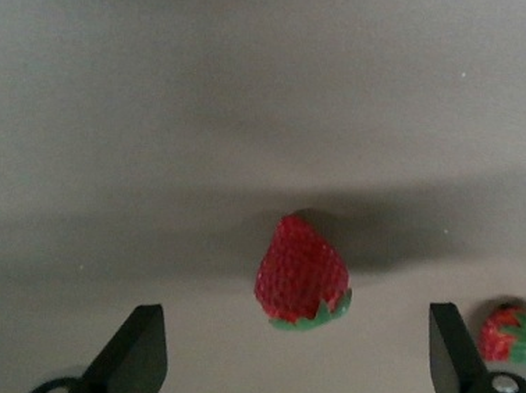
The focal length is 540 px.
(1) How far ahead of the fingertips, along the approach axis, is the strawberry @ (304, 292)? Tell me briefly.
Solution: About 0.7 cm along the axis.
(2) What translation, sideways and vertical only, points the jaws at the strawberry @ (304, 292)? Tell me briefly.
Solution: Slide 0.2 cm right and 0.5 cm up.
